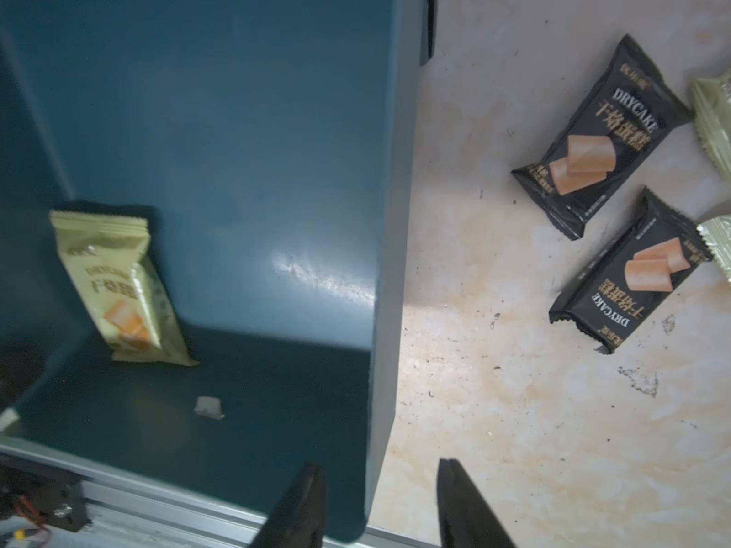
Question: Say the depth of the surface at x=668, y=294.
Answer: Maybe 164 mm.

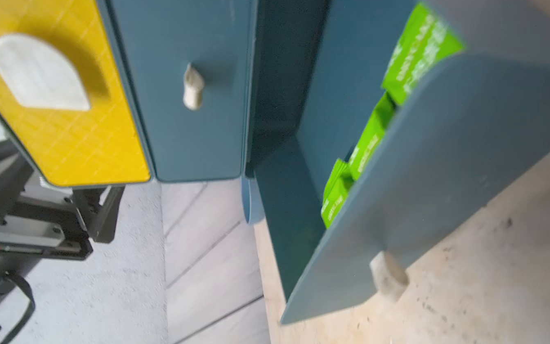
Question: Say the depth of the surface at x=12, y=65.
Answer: Maybe 138 mm.

